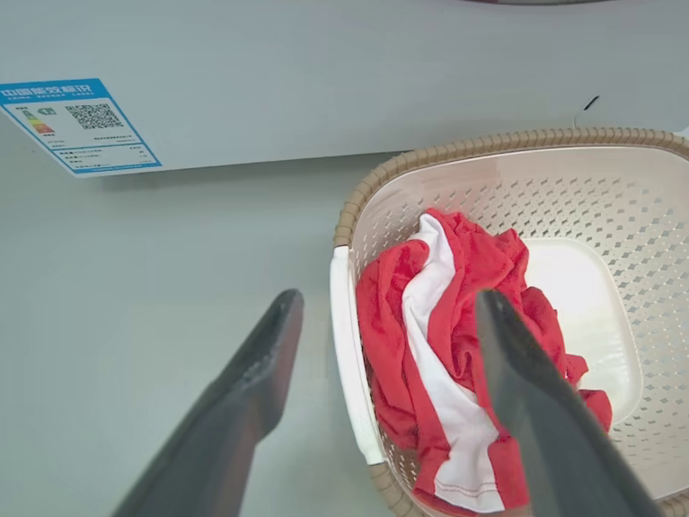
I want to know how far the surface at (x=81, y=317) is from the camera.
(A) 15.0 inches (B) 32.6 inches (C) 10.2 inches (D) 22.1 inches
(A)
Distance of the surface at (x=196, y=129) from the lens?
(A) 14.0 inches (B) 29.7 inches
(A)
Need the closer of the surface at (x=390, y=9) and the surface at (x=676, y=224) to the camera.
(A) the surface at (x=676, y=224) (B) the surface at (x=390, y=9)
(B)
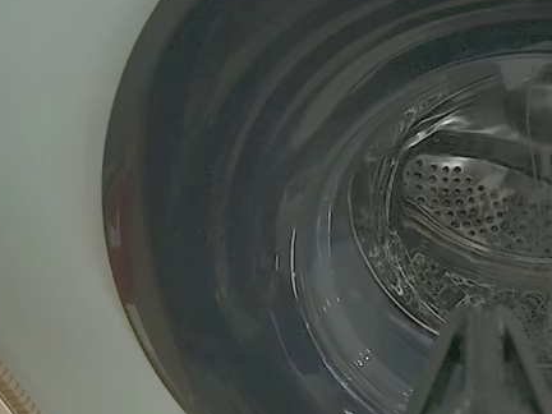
I want to know how far the surface at (x=320, y=279) is from the camera.
(A) 16.2 inches (B) 25.9 inches
(A)
Distance of the surface at (x=312, y=45) from the lens?
(A) 12.7 inches (B) 3.3 inches (C) 25.2 inches (D) 6.4 inches
(A)
Need the closer of the surface at (x=340, y=156) and the surface at (x=436, y=15) to the camera.
(A) the surface at (x=436, y=15) (B) the surface at (x=340, y=156)
(A)
